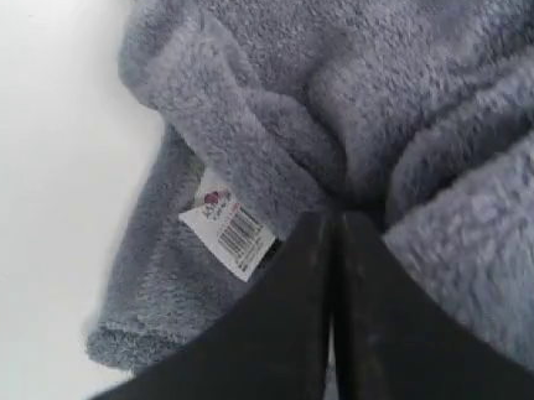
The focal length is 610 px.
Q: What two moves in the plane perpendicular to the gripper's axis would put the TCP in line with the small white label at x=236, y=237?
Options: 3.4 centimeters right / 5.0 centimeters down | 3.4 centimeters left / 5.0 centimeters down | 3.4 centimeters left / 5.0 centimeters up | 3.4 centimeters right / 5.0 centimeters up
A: 3.4 centimeters left / 5.0 centimeters down
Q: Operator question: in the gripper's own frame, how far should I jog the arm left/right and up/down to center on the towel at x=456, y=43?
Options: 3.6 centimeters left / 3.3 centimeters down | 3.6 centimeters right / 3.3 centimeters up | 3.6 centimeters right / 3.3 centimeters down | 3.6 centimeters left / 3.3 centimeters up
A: 3.6 centimeters right / 3.3 centimeters up
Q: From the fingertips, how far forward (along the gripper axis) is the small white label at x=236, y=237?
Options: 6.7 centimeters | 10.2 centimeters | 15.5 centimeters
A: 10.2 centimeters
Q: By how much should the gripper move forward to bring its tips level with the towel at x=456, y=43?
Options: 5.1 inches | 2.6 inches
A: 2.6 inches
